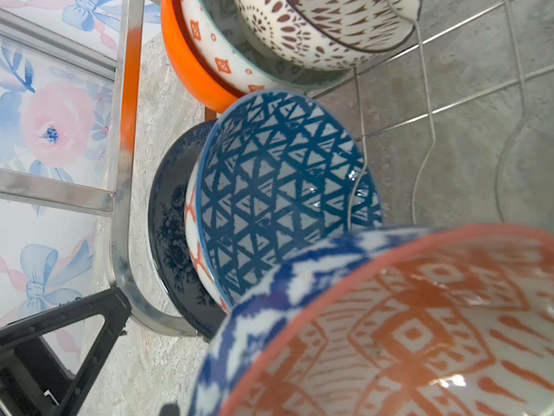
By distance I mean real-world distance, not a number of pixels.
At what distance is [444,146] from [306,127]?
0.09 m

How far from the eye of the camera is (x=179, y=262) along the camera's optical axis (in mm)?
182

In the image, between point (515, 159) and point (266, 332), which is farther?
point (515, 159)

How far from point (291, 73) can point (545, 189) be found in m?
0.13

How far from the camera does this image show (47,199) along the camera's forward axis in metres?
0.17

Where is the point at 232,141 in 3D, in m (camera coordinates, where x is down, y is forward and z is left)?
(-0.032, 0.193, 0.026)

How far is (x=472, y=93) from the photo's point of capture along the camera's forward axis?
0.796 feet

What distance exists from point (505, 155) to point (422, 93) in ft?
0.20

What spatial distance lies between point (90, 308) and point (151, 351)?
270mm

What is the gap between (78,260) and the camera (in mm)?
596

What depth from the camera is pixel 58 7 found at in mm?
492

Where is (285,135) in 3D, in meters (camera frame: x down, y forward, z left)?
(-0.037, 0.209, -0.002)

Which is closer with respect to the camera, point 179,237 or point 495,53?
point 179,237

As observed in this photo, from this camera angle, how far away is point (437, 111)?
25.2cm

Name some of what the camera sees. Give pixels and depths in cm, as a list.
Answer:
- blue floral bowl (170, 229): 18.2 cm
- triangle-patterned bowl (277, 195): 21.9 cm
- plain orange bowl (186, 59): 19.7 cm
- green-and-white bowl (204, 25): 17.8 cm

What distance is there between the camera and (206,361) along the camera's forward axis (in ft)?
0.24

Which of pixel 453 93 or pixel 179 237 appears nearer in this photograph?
pixel 179 237

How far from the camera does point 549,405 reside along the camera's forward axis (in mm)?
127
